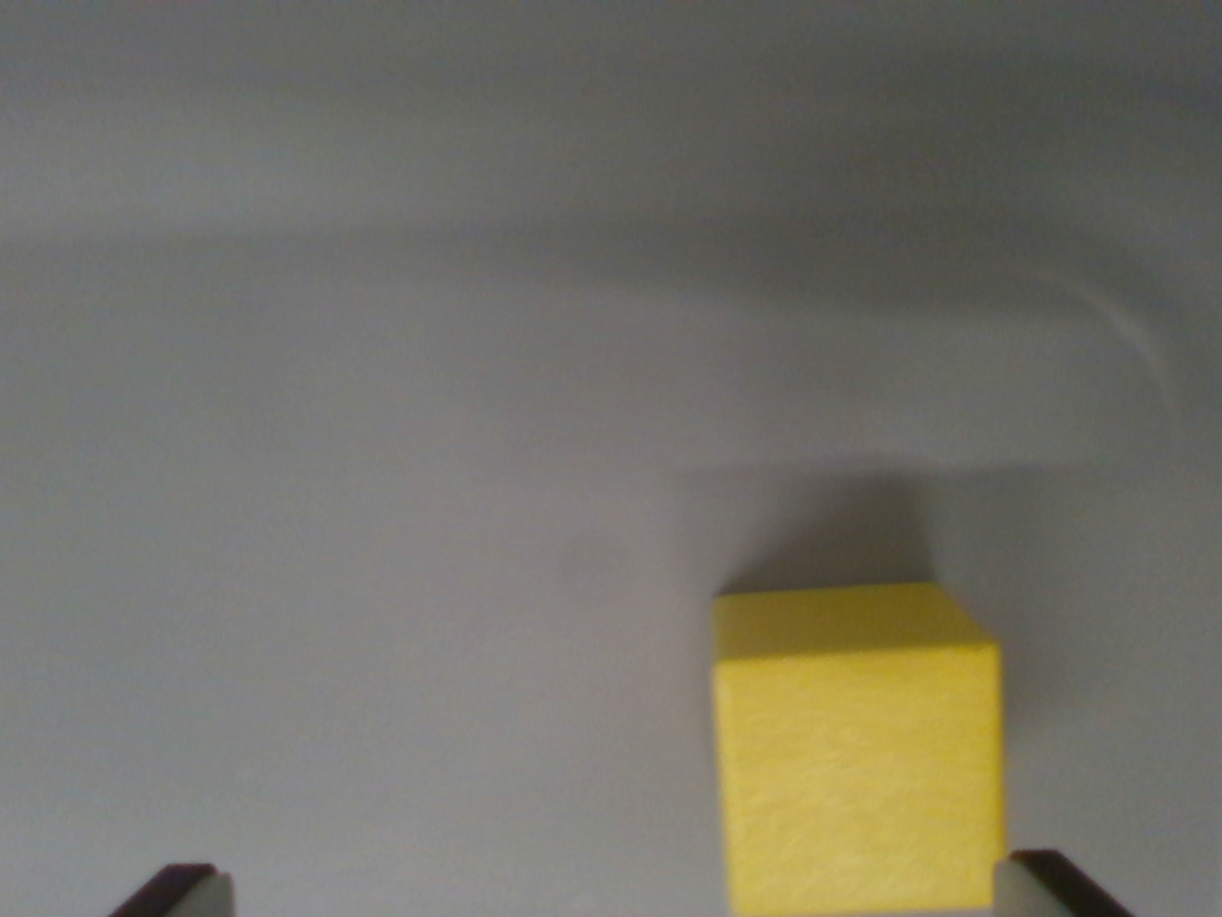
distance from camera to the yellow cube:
181 mm
